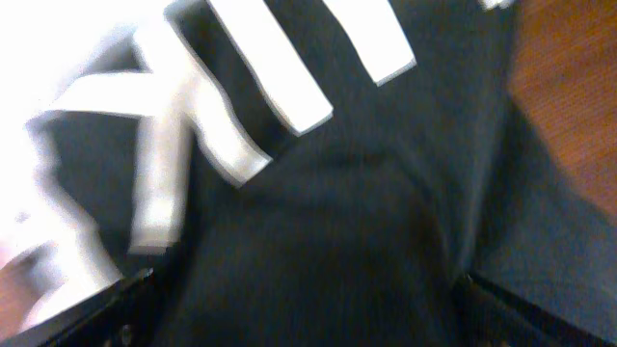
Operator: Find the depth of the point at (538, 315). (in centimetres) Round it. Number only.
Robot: 6
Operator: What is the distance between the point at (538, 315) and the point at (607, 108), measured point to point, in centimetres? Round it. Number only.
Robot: 16
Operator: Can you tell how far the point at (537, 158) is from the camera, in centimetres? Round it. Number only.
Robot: 16
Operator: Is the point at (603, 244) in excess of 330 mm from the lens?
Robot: No
